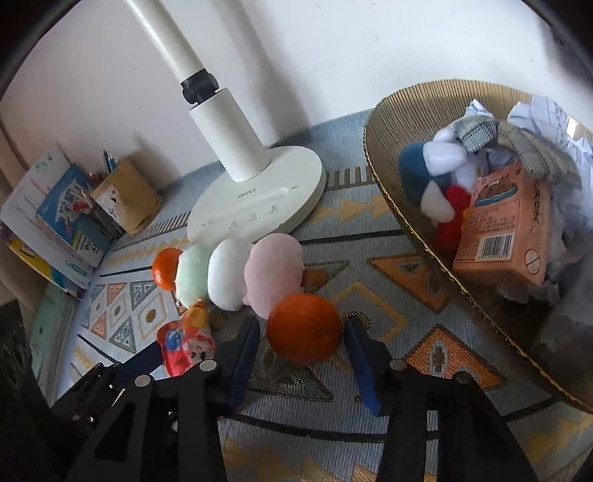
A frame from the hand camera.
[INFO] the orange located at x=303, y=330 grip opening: 0.04 m.
